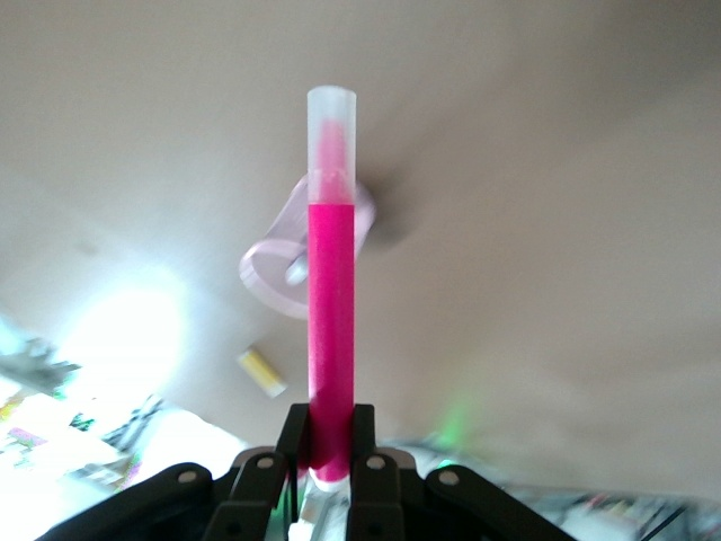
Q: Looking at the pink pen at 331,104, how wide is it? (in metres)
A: 0.014
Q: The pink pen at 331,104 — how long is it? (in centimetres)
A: 13.0
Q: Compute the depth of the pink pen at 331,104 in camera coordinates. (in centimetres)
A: 13.3
